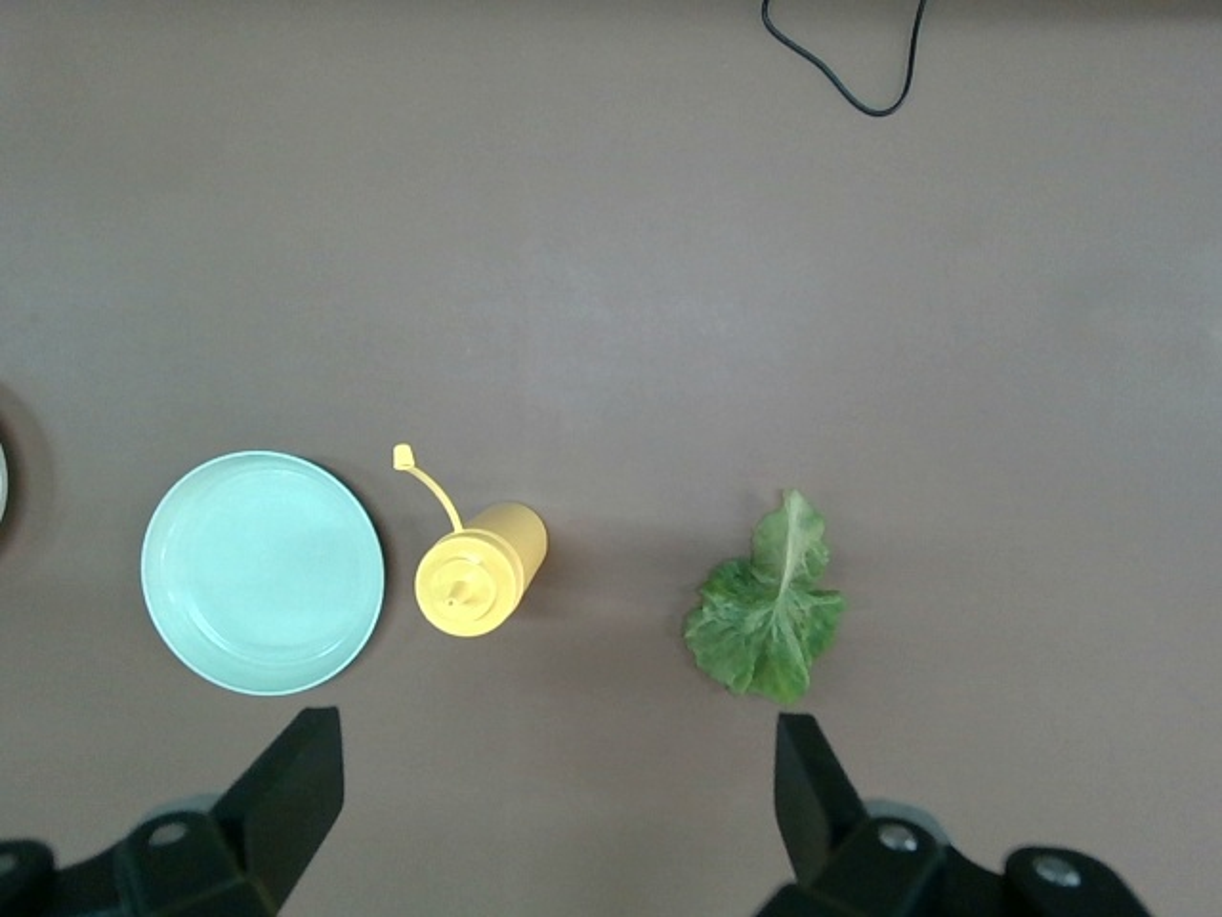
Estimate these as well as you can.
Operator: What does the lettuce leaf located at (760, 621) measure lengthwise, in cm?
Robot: 15.8 cm
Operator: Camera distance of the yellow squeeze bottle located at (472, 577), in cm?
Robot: 43.5 cm
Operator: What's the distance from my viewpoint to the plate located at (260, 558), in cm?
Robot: 60.4 cm
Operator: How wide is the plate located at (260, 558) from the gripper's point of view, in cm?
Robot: 19.4 cm
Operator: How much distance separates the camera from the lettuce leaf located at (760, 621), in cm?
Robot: 58.5 cm
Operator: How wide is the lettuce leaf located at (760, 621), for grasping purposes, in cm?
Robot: 10.8 cm
